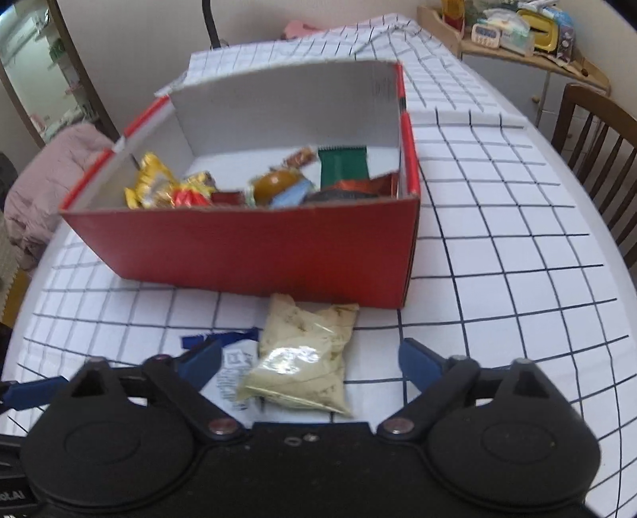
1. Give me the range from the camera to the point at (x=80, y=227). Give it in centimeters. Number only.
19.3
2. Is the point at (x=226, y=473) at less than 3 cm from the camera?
nope
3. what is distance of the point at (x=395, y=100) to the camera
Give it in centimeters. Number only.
26.5
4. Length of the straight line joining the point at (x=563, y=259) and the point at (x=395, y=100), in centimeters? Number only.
23.1
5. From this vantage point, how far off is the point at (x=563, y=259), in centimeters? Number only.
20.1
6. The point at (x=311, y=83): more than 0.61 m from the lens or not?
nope
